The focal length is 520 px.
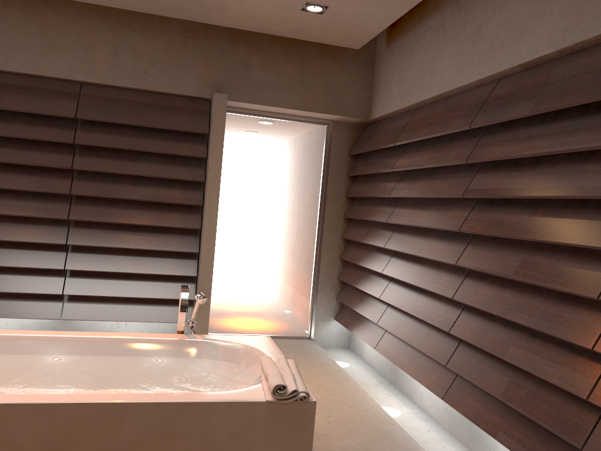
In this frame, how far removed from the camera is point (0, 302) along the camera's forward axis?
385 cm

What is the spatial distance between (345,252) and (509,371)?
7.77 feet

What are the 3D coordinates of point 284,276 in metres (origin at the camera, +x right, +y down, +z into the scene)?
(-0.15, 0.46, 4.69)

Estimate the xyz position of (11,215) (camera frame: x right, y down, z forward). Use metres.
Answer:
(-2.11, -0.07, 3.80)

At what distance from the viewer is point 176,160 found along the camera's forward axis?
4.13 metres

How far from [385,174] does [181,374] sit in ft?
8.09

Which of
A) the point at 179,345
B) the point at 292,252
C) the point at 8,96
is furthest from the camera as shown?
the point at 292,252

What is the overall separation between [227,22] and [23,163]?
5.94 ft

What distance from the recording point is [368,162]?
439 cm

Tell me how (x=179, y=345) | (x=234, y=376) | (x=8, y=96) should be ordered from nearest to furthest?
(x=234, y=376), (x=179, y=345), (x=8, y=96)

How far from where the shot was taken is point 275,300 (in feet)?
15.4

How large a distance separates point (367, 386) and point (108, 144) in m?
2.64

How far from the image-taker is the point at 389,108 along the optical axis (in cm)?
412

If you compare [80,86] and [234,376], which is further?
[80,86]

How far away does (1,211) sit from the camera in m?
3.78

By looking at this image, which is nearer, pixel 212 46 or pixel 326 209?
pixel 212 46

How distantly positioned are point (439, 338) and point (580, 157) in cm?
136

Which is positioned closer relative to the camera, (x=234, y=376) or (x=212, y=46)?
(x=234, y=376)

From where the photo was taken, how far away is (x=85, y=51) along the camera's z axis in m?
3.92

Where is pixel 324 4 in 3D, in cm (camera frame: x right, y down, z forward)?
(16, -141, 334)

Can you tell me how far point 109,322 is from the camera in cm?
417

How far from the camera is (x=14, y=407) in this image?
165 centimetres

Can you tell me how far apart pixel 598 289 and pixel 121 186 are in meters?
3.28
